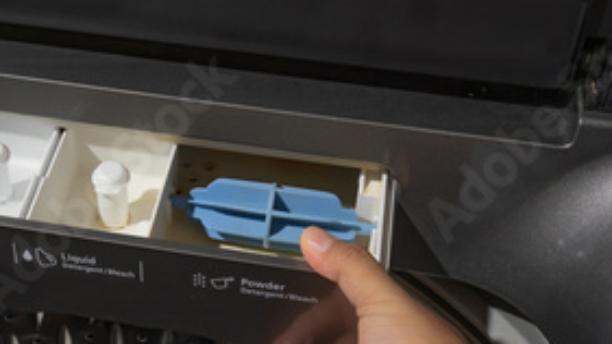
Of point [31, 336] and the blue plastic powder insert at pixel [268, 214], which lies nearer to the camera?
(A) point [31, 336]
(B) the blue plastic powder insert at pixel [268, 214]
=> (B)
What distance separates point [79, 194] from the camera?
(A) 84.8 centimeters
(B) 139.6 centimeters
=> (A)
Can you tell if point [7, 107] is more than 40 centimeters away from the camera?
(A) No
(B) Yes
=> (B)
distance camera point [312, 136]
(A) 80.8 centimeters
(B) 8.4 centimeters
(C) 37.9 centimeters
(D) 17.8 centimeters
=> (A)
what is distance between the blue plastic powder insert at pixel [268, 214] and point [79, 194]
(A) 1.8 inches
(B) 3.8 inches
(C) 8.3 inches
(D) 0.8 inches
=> (B)
